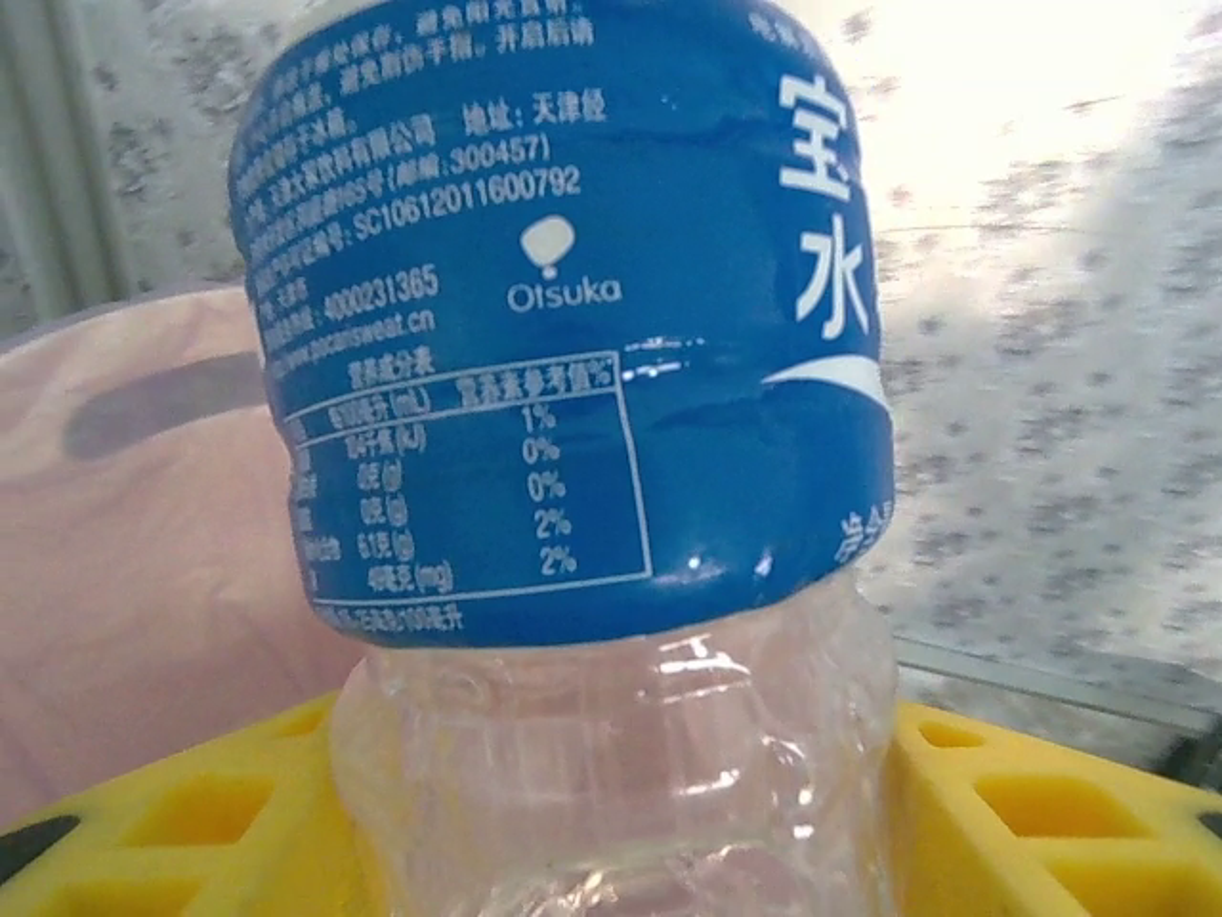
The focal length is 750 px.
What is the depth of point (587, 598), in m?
0.060
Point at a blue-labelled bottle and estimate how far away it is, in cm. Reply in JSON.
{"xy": [554, 237], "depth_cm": 6.0}
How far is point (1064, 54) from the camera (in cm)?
33.7
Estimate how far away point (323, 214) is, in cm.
6.4
